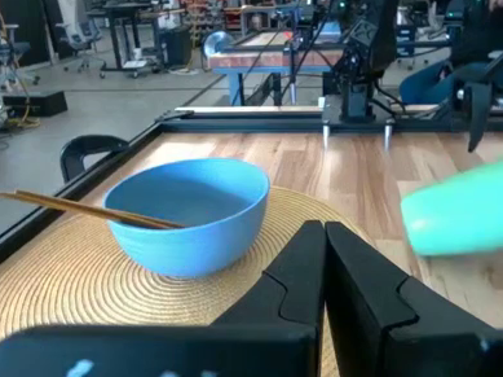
(1) Of the two upright gridlines in a rule-of-thirds overlay, which one, right or left, is more distant from the placemat at (74, 283)?
Solution: Right.
(2) Suppose a sheet of paper hides the photo's right half. Would most of the placemat at (74, 283) be hidden?
Solution: No.
